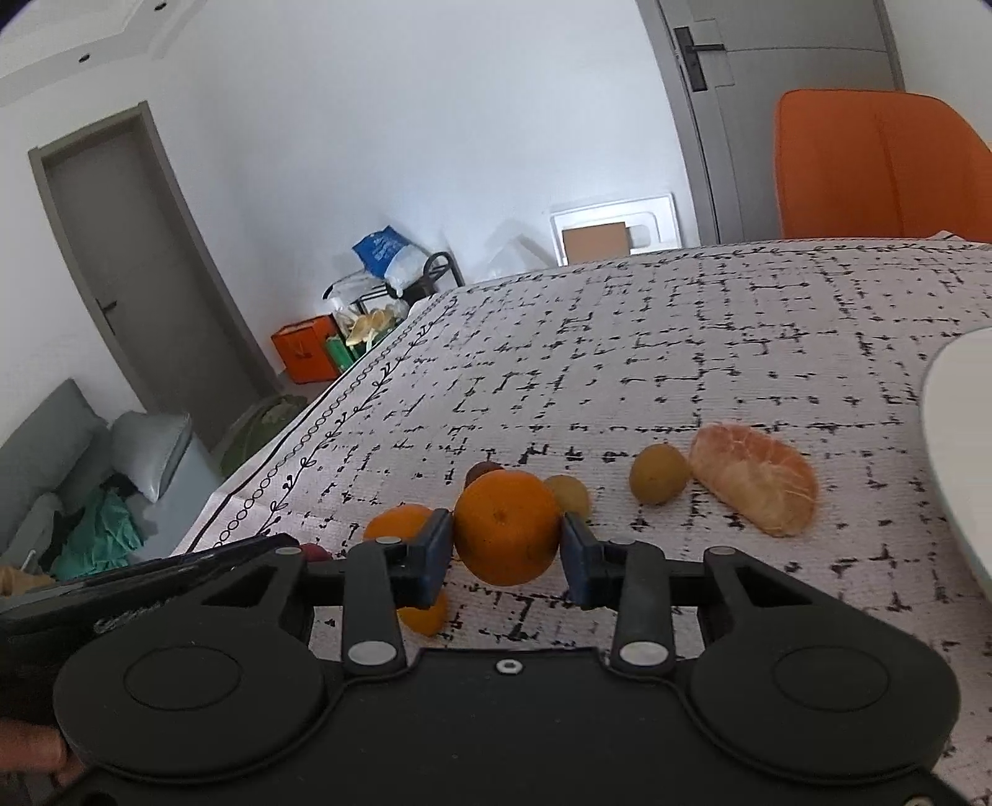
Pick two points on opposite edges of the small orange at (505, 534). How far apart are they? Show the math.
Actual size ≈ 3.3 cm
Edges: (501, 586), (511, 470)
Size in pixels = sqrt((511 - 501)^2 + (586 - 470)^2) = 116 px
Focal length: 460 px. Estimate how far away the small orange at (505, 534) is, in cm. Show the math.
Depth = focal length * actual size / size in pixels = 460 * 3.3 / 116 = 13.1 cm
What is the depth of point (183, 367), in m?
2.086
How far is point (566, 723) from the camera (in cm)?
4.5
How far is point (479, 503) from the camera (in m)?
0.126
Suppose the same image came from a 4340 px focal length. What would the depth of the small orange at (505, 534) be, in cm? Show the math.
Depth = focal length * actual size / size in pixels = 4340 * 3.3 / 116 = 123.5 cm
